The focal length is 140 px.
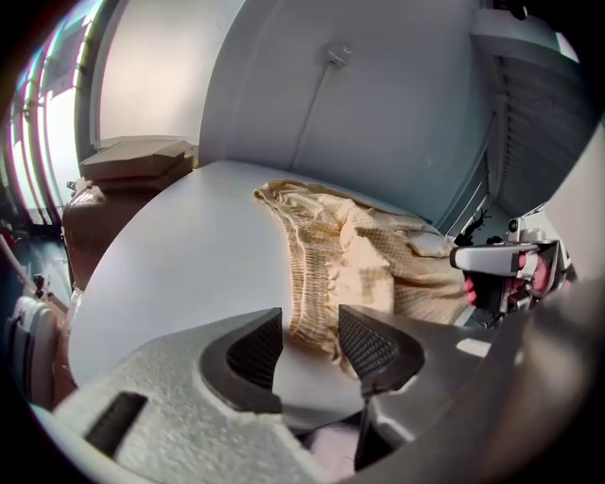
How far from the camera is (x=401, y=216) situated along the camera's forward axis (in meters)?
0.552

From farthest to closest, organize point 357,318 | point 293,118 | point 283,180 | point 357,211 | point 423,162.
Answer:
point 423,162, point 293,118, point 283,180, point 357,211, point 357,318

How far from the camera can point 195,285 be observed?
0.331 feet

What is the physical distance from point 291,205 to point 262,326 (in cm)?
20.3

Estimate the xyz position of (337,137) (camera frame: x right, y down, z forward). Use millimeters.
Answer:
(136, -429, 516)

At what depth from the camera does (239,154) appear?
0.448 m

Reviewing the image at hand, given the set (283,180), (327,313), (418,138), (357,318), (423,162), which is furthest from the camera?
(423,162)

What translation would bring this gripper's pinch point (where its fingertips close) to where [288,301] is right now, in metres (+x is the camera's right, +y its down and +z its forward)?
(-0.022, 0.000, 0.008)

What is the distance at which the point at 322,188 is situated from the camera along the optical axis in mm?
386

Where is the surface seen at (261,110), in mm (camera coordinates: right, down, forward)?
(-150, -442, 375)

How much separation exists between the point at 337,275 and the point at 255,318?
0.252 feet

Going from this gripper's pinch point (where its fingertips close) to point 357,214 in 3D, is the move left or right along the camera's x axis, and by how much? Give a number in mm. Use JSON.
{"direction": "right", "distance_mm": 72}

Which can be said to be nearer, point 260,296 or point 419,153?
point 260,296

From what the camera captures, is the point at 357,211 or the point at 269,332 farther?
the point at 357,211

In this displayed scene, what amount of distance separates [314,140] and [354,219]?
0.475 metres

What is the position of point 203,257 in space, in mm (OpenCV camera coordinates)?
(-102, 18, 125)

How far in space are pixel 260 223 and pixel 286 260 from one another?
0.249ft

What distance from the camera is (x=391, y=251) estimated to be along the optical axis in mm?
196

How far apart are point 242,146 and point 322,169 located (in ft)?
1.118

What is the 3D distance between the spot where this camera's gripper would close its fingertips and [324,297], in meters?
0.010

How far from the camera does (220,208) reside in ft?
0.653

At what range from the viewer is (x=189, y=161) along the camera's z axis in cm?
35.8

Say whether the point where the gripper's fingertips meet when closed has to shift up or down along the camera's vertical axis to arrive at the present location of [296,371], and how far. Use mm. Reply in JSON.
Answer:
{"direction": "down", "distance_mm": 37}

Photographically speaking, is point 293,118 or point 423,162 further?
point 423,162

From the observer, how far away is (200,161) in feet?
1.310

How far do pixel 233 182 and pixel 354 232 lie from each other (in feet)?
0.910

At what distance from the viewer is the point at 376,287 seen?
0.364 feet
